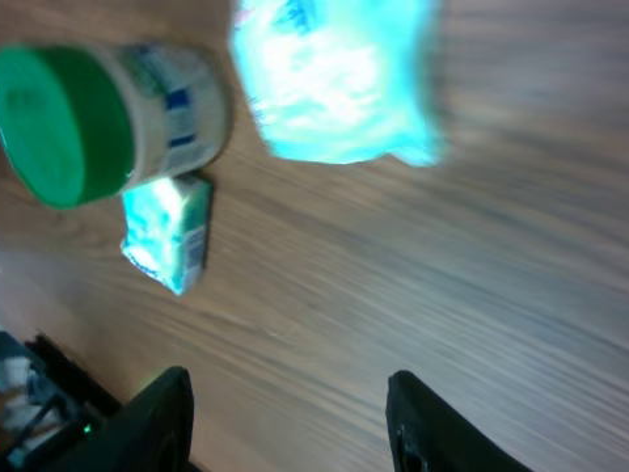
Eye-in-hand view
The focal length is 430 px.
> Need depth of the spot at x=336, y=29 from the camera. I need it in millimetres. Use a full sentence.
Relative to the camera, the spot at x=336, y=29 sits at a depth of 146 mm.
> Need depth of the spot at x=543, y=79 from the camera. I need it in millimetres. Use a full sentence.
Relative to the camera, the spot at x=543, y=79 sits at a depth of 143 mm.
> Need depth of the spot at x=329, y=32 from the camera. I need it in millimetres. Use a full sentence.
Relative to the camera, the spot at x=329, y=32 sits at a depth of 147 mm.
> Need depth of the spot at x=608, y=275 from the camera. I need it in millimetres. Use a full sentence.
Relative to the camera, the spot at x=608, y=275 sits at a depth of 154 mm.
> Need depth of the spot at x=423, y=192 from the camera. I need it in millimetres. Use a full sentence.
Relative to the camera, the spot at x=423, y=192 sits at a depth of 179 mm.
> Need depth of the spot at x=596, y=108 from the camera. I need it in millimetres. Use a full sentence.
Relative to the camera, the spot at x=596, y=108 sits at a depth of 139 mm.
